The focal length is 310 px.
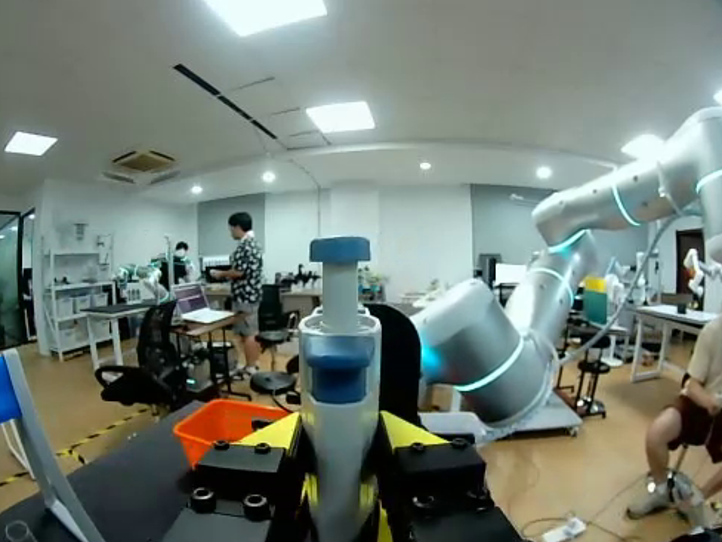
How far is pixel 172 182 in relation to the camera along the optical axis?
3.94 m

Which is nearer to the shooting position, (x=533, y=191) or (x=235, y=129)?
(x=235, y=129)

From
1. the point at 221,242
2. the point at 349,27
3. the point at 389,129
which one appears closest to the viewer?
the point at 349,27

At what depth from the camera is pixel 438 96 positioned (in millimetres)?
2495

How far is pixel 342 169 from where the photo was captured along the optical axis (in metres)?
4.43

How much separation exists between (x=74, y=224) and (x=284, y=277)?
345.5 cm

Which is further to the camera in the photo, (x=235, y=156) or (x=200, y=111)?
(x=235, y=156)

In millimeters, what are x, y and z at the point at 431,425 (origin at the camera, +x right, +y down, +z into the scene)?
(400, 838, 1547)

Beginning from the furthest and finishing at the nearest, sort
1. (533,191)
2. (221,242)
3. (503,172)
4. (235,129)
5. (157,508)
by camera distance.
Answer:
1. (221,242)
2. (533,191)
3. (503,172)
4. (235,129)
5. (157,508)

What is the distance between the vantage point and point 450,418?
5.119ft

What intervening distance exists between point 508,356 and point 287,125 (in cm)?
334.5

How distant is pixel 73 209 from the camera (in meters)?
3.02

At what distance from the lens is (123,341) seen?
3.82 metres

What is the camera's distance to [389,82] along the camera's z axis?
2278 millimetres

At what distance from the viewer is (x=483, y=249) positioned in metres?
5.03

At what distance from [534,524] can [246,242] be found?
308.3 centimetres

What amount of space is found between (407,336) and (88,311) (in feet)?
10.97

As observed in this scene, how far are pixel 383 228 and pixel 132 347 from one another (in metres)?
4.38

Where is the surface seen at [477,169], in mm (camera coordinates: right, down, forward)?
(1708, -1500, 4229)

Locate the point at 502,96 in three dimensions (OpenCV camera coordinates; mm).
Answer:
(1292, -1587, 2323)

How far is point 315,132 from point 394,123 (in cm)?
88.5

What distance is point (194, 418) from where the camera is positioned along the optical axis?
0.45 meters

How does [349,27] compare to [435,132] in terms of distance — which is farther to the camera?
[435,132]
